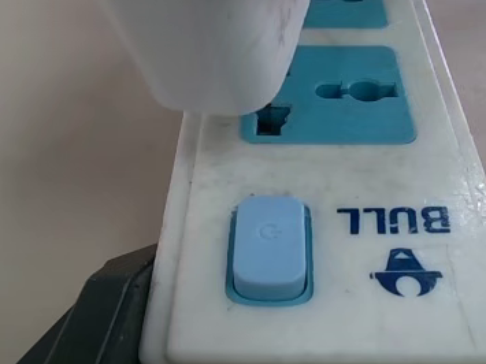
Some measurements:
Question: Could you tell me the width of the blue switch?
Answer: 1.3 cm

